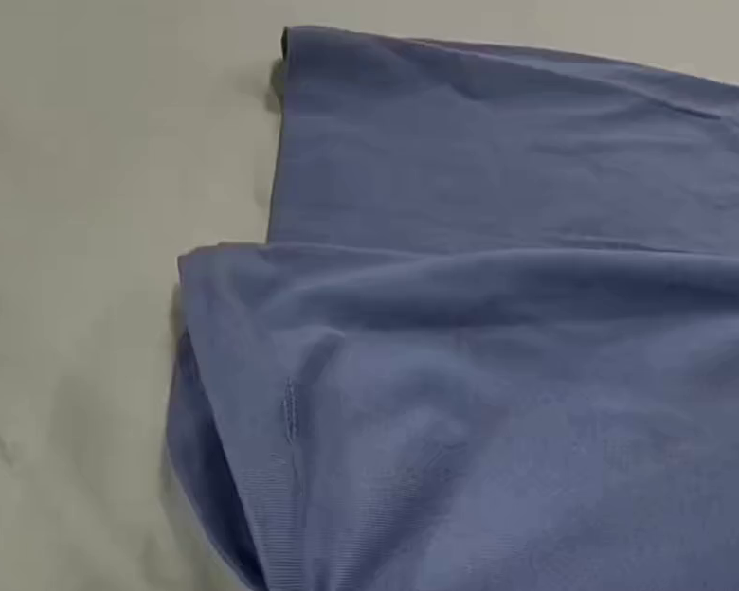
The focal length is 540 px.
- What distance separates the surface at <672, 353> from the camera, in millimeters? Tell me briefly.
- Looking through the camera, the surface at <672, 353> is about 206 millimeters away.
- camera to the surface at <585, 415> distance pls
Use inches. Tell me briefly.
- The surface at <585, 415> has a depth from the camera of 7.3 inches.
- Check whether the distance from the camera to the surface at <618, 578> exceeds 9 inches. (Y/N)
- N
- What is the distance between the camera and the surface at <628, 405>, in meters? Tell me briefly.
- The surface at <628, 405> is at a depth of 0.190 meters.
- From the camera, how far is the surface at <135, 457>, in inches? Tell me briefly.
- In camera coordinates, the surface at <135, 457> has a depth of 5.8 inches.
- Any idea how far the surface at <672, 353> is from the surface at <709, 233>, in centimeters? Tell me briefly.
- Straight-line distance, the surface at <672, 353> to the surface at <709, 233>: 8.6 centimeters.
